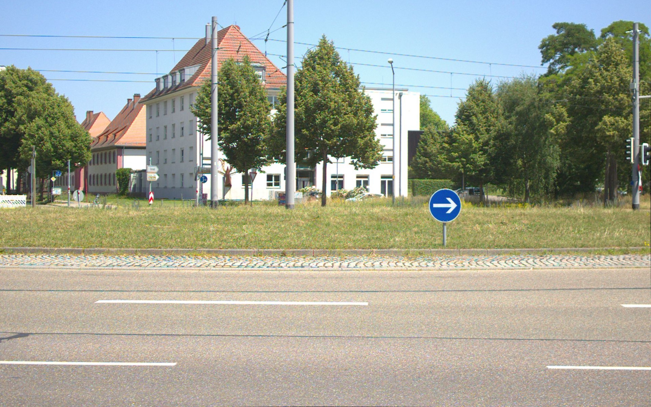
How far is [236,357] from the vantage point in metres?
9.58

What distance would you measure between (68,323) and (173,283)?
13.3 feet

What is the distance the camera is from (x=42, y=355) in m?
9.56

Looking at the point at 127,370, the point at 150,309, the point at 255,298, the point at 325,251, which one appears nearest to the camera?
the point at 127,370

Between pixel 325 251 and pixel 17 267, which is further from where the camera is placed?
pixel 325 251

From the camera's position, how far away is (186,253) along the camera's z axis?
19607 mm

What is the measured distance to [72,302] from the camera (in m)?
13.5

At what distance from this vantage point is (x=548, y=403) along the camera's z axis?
777 centimetres

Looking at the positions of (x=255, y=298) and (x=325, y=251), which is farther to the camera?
(x=325, y=251)

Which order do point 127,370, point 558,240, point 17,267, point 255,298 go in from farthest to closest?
point 558,240 > point 17,267 > point 255,298 > point 127,370

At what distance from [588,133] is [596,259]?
201 feet

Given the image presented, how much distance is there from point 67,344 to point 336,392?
122 inches

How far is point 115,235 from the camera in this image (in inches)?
877

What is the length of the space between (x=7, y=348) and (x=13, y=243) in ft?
35.5

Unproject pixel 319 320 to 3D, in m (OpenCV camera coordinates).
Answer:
(-0.04, 1.24, 11.99)

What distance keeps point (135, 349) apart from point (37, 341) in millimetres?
1030

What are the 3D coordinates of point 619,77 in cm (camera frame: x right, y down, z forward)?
(1919, -787, 7524)

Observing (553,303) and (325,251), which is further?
(325,251)

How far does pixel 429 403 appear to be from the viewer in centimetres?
787

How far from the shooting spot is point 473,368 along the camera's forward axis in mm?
9109

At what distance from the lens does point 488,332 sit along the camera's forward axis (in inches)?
438

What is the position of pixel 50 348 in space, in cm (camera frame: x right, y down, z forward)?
(-237, 128, 1005)

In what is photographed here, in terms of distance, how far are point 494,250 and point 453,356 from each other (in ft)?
34.6
